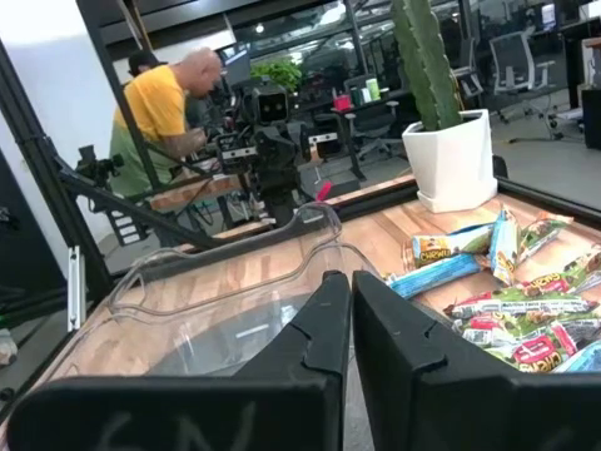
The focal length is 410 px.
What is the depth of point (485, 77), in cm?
499.8
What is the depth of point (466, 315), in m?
0.366
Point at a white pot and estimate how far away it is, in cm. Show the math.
Pixel: (450, 154)
Opposite edges: (446, 129), (465, 209)
Apparent span = √((465 - 446)² + (209 - 129)²) = 82 px
Real span ≈ 13.3 cm
Distance from the camera = focal length · real span / apparent span = 410 · 13.3 / 82 = 66.5 cm
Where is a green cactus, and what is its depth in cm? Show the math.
Pixel: (433, 83)
Opposite edges: (404, 69), (446, 56)
Apparent span = √((446 - 404)² + (69 - 56)²) = 44 px
Real span ≈ 6.6 cm
Distance from the camera = focal length · real span / apparent span = 410 · 6.6 / 44 = 61.5 cm
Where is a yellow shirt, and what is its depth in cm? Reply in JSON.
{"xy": [154, 93], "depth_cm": 191.2}
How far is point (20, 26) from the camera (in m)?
2.046
